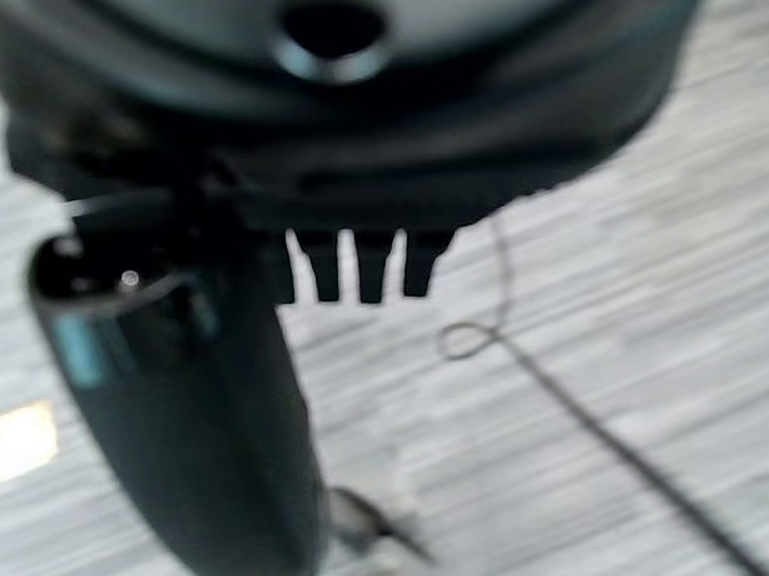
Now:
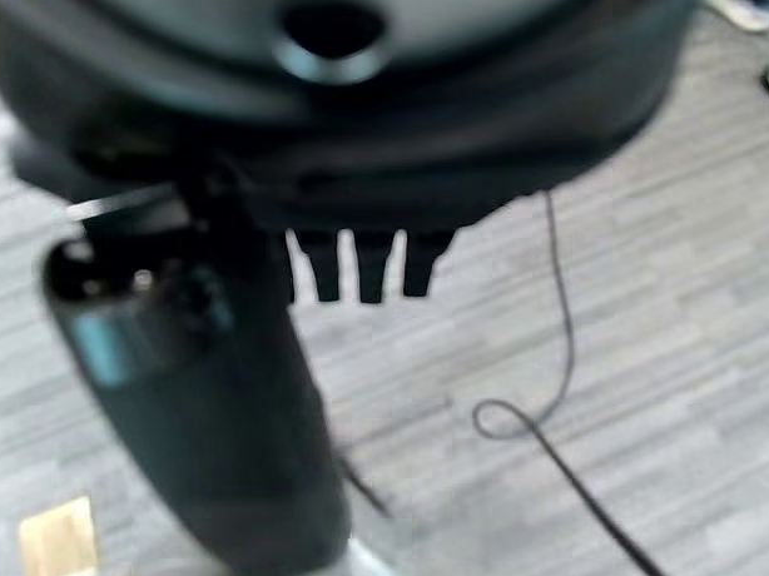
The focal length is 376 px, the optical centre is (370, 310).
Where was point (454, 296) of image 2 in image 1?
hidden
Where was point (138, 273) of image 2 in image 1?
on the gripper
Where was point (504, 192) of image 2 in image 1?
on the gripper
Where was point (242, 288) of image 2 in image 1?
on the gripper
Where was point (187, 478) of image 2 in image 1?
on the gripper
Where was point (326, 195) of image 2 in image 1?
on the gripper
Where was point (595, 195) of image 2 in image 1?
hidden
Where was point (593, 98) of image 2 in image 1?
on the gripper
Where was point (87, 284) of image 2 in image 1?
on the gripper
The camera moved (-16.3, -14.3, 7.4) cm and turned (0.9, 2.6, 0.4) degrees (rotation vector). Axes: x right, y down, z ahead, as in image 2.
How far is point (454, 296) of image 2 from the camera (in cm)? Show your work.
Same point in image 1: hidden, so can't triangulate
Depth ≈ 79.4 cm
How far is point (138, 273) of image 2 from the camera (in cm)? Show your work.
Same point in image 1: it moves with the camera, so can't triangulate
Depth ≈ 7.0 cm
